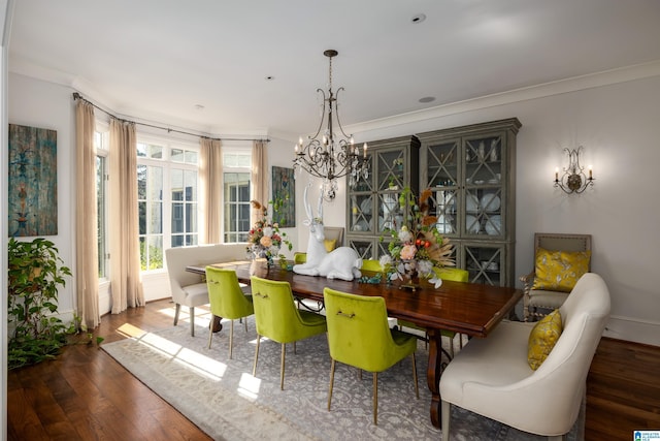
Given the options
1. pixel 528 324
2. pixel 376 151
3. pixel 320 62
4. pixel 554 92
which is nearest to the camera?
pixel 528 324

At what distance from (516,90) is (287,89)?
8.77 ft

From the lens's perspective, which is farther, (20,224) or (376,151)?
(376,151)

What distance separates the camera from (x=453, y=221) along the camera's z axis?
430 centimetres

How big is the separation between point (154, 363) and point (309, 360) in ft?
4.43

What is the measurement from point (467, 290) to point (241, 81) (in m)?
3.09

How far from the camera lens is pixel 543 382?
5.17ft

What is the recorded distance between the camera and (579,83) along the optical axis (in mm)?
3744

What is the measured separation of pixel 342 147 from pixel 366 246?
2.24 metres

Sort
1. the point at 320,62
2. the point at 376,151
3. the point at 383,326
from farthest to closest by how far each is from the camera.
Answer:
the point at 376,151, the point at 320,62, the point at 383,326

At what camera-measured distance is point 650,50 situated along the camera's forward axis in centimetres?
311

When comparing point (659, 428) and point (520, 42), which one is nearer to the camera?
point (659, 428)

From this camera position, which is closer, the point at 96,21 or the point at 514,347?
the point at 514,347

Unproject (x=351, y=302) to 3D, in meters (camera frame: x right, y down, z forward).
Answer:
(0.13, 0.49, 2.10)

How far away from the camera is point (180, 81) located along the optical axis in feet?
12.5

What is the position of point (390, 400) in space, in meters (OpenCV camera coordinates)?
(0.42, 1.24, 2.41)

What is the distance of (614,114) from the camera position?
3.61 m

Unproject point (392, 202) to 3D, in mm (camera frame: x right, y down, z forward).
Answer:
(871, -245, 4855)

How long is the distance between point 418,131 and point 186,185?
3.66 meters

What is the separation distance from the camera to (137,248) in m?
4.71

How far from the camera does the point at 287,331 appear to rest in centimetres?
256

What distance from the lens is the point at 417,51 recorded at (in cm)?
308

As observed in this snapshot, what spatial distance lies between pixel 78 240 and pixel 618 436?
492 cm
